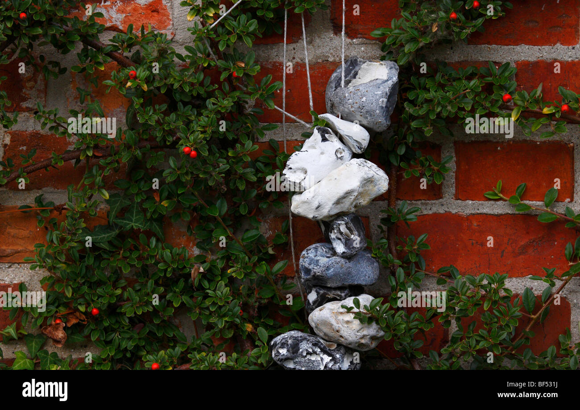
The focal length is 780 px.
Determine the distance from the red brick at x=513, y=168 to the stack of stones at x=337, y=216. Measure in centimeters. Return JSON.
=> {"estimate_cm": 20.5}
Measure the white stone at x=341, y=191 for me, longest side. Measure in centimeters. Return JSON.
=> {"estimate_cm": 9.5}
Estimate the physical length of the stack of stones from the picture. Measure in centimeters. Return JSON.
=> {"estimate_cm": 30.4}
